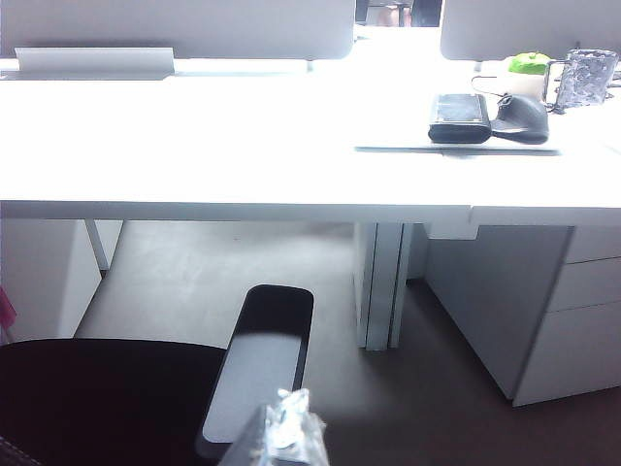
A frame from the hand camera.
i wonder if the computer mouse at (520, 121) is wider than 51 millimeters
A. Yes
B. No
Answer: A
